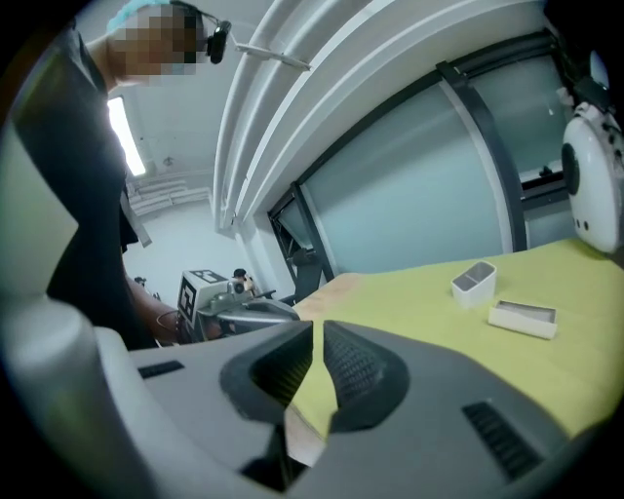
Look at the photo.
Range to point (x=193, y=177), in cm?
~214.4 centimeters
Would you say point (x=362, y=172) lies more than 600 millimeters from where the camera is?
yes
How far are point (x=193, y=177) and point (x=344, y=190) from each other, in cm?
~282.8 centimeters
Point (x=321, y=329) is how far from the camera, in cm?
~50.6 centimeters
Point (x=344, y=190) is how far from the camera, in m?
~1.256 meters
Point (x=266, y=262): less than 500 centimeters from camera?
yes
